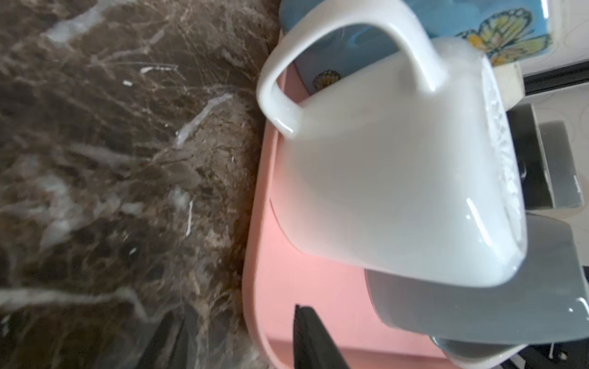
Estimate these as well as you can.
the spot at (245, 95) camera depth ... 15 centimeters
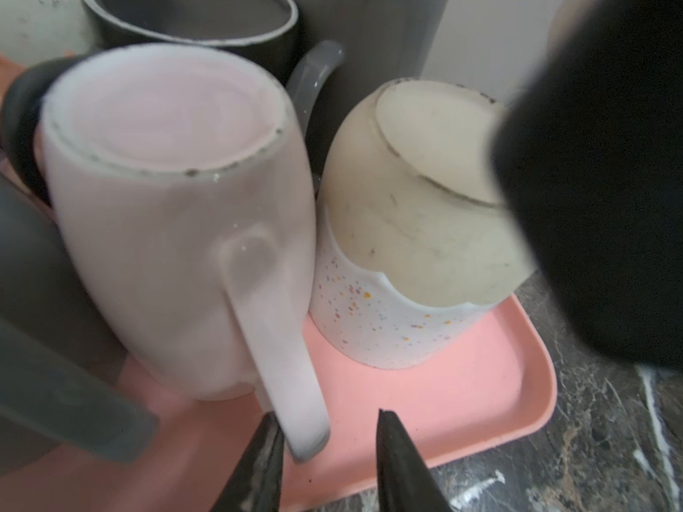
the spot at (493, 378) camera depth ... 16 centimeters
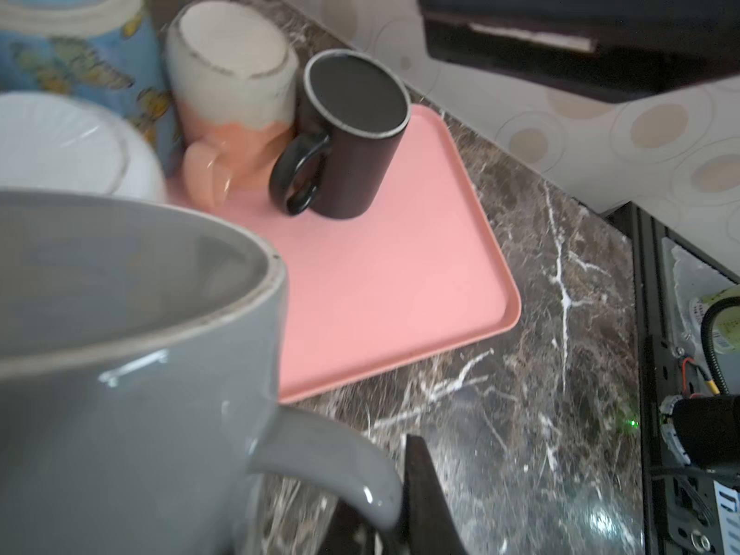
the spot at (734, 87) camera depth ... 33 centimeters
